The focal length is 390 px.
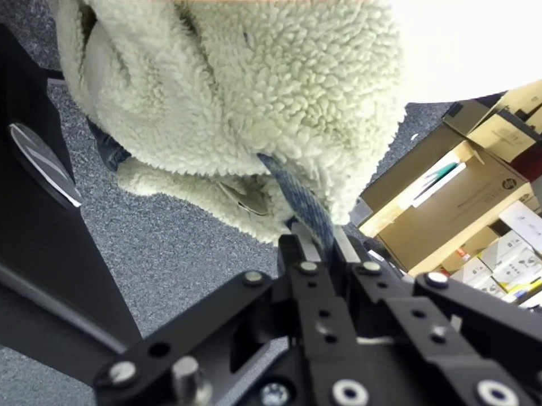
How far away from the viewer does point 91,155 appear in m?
1.254

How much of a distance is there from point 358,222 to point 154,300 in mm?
1079

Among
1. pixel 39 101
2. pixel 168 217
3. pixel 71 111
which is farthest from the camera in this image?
pixel 168 217

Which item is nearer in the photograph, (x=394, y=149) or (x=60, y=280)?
(x=60, y=280)

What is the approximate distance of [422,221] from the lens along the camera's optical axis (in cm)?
186.8

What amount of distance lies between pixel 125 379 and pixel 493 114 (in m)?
1.873

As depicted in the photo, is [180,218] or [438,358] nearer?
[438,358]

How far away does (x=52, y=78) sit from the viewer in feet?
3.064

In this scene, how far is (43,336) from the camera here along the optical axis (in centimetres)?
27.7

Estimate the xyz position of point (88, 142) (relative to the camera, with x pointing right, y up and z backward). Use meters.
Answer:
(-0.596, 0.199, -1.221)

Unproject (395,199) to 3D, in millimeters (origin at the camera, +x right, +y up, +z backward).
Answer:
(575, 17, -1848)

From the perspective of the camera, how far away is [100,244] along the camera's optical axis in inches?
59.92

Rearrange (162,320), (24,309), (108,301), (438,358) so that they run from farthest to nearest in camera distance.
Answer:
1. (162,320)
2. (108,301)
3. (24,309)
4. (438,358)

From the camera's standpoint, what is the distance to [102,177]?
52.23 inches

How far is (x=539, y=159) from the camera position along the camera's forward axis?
2066mm

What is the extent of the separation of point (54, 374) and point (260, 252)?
1.291 m

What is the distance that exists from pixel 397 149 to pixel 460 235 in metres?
0.471

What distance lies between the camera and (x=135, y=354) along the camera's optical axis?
86 mm

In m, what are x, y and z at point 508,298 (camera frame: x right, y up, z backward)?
(0.979, -0.396, -1.682)

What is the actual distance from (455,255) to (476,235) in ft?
0.404

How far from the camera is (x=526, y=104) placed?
5.814ft

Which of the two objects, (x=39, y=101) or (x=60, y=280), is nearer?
(x=60, y=280)

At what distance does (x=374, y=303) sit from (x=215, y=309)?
0.044 m
